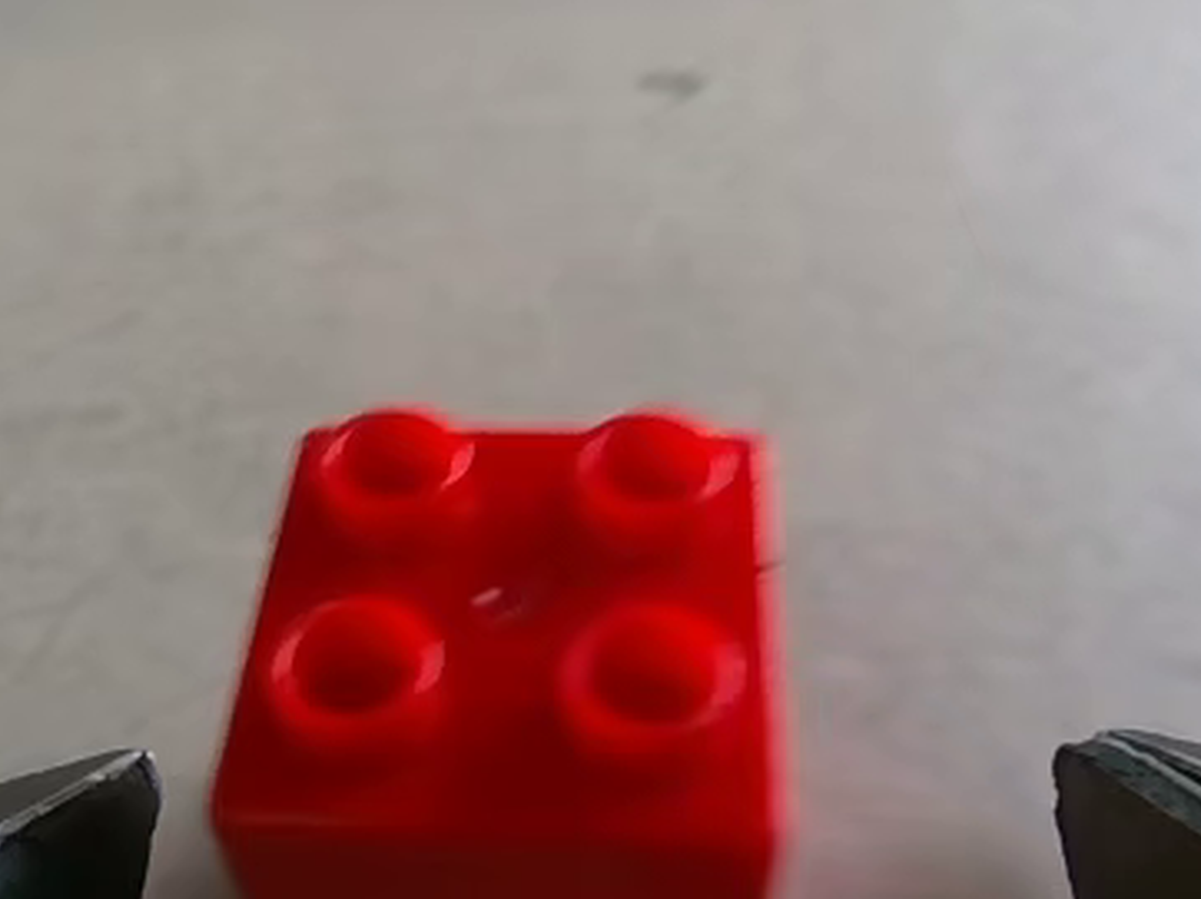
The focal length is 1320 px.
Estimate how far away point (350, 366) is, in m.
0.150
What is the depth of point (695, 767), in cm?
7.5
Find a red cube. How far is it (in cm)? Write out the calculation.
Pixel: (495, 791)
Edge pixels: (230, 730), (773, 757)
Size in pixels = √((773 − 230)² + (757 − 730)²) = 544 px
Actual size ≈ 3.1 cm
Depth = focal length × actual size ÷ size in pixels = 1320 × 3.1 ÷ 544 = 7.5 cm
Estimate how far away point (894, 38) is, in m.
0.185
